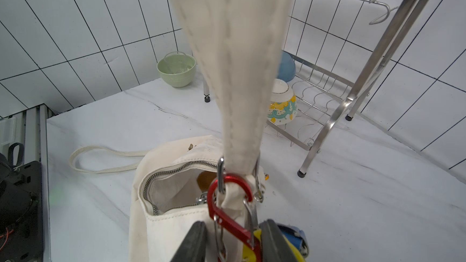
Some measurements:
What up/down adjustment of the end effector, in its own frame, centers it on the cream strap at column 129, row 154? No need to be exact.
down by 15 cm
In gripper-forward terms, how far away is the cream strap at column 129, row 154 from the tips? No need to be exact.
28 cm
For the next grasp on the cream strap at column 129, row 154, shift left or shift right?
left
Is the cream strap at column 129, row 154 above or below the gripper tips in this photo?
above
